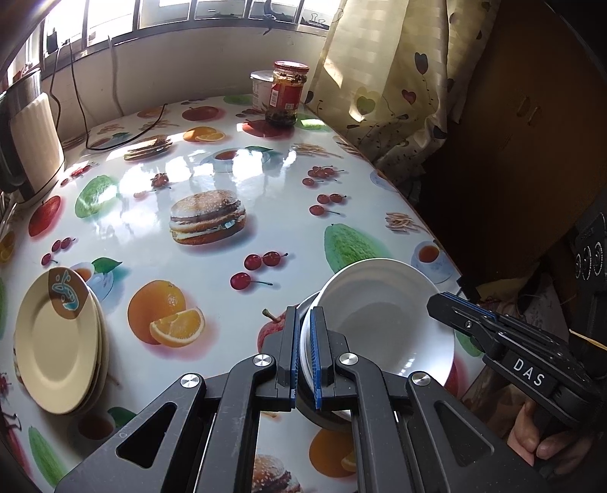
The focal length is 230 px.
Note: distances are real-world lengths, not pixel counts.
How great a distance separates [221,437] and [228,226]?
0.776 ft

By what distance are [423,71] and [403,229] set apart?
1.526 feet

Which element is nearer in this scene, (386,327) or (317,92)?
(386,327)

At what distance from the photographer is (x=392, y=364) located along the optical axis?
159mm

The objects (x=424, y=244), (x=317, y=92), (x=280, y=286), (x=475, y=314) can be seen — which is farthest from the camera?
(x=317, y=92)

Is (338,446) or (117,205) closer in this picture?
(338,446)

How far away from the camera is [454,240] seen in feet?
2.795

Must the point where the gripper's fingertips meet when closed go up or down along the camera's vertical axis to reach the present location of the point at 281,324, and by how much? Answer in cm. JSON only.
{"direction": "down", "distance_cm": 3.1}

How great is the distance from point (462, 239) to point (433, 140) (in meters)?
0.511

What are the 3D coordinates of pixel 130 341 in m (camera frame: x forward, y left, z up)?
(0.162, 0.160, -0.082)

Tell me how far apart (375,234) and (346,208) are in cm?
5.6

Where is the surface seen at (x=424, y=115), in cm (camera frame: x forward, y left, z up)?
(51.5, -35.3, 39.9)

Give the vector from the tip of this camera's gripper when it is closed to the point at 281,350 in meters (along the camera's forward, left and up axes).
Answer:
(-0.047, 0.007, -0.002)

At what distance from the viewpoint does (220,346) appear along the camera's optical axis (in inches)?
7.32

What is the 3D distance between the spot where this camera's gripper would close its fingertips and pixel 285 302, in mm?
95

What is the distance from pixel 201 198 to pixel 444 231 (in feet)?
3.179

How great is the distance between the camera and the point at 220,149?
33.6 cm

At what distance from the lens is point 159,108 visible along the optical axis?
0.401 m

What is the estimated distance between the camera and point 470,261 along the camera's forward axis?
81.0 centimetres

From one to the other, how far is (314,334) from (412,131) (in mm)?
674

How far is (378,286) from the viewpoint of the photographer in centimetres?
16.3

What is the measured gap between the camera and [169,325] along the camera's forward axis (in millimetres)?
183

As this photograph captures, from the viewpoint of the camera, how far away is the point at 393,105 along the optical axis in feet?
1.668

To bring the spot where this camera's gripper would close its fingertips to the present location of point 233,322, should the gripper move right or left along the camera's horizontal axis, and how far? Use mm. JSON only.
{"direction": "left", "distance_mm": 62}

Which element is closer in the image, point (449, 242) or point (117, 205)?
point (117, 205)

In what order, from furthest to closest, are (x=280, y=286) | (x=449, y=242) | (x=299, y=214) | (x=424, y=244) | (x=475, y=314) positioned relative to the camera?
(x=449, y=242), (x=424, y=244), (x=299, y=214), (x=280, y=286), (x=475, y=314)

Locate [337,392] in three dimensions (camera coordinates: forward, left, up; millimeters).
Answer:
(66, -12, -46)
